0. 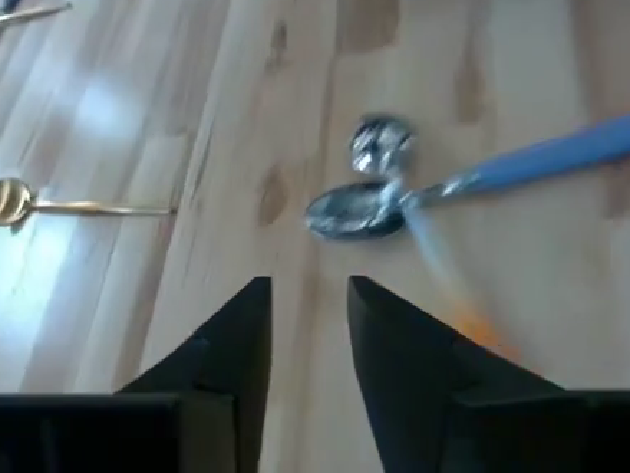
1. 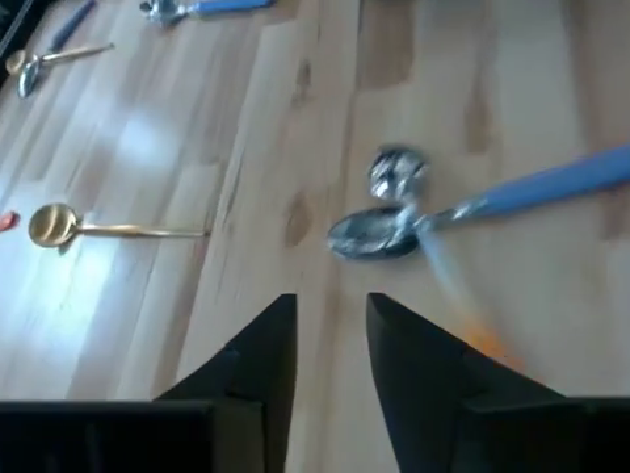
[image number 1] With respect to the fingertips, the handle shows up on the right side of the frame.
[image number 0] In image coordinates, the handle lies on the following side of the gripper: right.
